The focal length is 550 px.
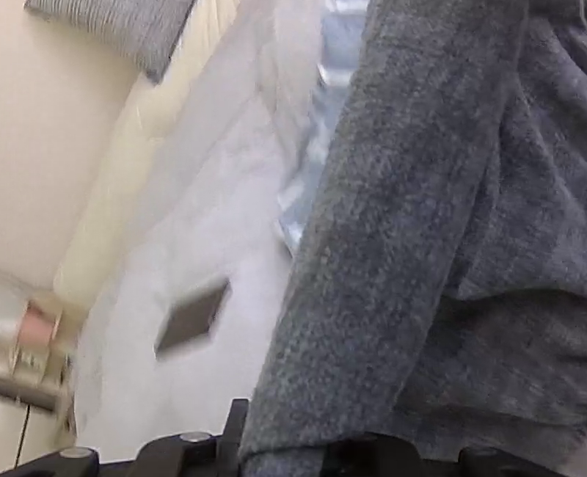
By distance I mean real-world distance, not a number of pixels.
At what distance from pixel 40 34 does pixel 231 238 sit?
35.65 inches

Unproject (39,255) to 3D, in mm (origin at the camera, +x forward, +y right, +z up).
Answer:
(1707, -860, -45)

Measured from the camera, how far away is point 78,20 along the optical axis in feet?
3.528

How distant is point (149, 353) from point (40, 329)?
1349 millimetres

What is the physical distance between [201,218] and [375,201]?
71.9cm

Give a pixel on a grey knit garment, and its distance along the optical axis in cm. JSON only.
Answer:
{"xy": [442, 223], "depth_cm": 11.0}

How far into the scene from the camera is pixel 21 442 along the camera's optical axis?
203.5cm

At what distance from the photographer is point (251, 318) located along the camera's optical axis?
57.6 centimetres

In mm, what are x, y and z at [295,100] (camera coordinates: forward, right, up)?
(659, 3, 171)

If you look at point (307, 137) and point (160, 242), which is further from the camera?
point (160, 242)

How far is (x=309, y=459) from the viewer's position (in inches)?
3.79

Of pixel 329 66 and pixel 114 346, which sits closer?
pixel 329 66

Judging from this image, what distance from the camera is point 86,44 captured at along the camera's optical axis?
122.4 centimetres

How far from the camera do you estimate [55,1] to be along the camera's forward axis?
1.053m

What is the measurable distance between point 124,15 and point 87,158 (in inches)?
20.81

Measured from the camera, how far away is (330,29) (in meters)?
0.518

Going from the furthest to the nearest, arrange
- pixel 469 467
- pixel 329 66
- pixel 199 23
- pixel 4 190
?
pixel 4 190 → pixel 199 23 → pixel 329 66 → pixel 469 467

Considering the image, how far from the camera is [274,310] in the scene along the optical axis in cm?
55.5
